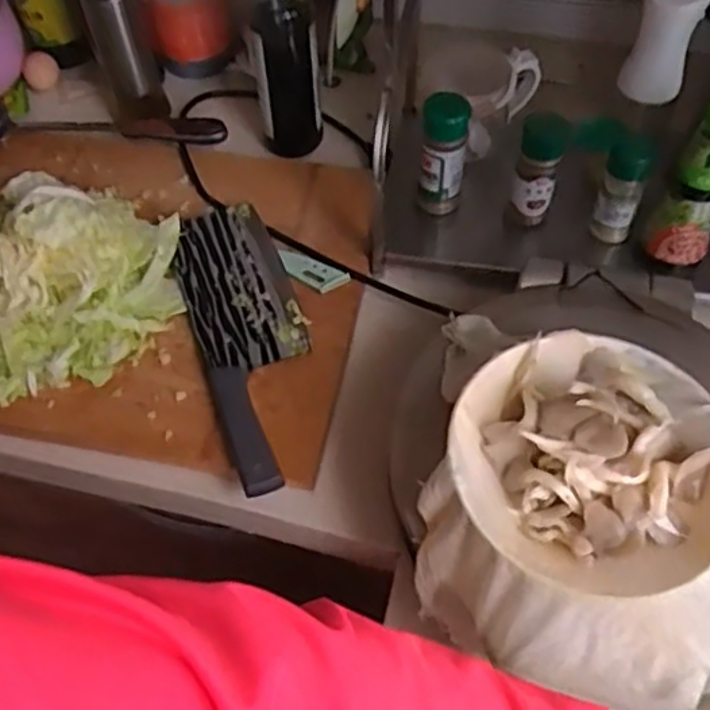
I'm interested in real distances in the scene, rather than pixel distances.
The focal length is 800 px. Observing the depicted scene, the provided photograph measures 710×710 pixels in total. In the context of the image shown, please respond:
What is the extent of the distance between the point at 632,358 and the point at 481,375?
0.105m

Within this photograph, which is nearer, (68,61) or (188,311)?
(188,311)

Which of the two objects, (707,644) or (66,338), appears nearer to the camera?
(707,644)

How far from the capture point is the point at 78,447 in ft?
2.165

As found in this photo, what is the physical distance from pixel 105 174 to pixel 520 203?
0.452 m

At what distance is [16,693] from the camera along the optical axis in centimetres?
22.2

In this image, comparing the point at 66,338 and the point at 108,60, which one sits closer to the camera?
the point at 66,338

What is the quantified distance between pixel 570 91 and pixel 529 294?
38.9cm

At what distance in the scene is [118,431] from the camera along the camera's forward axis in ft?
2.159

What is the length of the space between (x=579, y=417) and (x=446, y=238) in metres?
0.402

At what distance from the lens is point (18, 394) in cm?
66.8

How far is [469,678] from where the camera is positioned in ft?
1.156

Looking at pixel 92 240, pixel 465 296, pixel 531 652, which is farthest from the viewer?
pixel 465 296

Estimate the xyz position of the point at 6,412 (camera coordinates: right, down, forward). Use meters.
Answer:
(-0.294, 0.047, 0.663)

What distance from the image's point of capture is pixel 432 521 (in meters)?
0.514

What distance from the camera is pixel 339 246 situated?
0.764 m

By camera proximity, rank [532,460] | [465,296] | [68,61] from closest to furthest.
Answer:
[532,460] < [465,296] < [68,61]

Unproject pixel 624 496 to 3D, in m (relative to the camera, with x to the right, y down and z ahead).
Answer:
(0.160, 0.083, 0.485)

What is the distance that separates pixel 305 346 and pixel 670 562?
0.335 meters

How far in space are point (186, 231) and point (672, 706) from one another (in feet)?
1.812

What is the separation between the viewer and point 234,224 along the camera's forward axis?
2.505 feet

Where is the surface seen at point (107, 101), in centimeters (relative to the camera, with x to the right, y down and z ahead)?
(-30.4, -31.1, 94.8)

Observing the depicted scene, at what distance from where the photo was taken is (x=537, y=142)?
26.64 inches
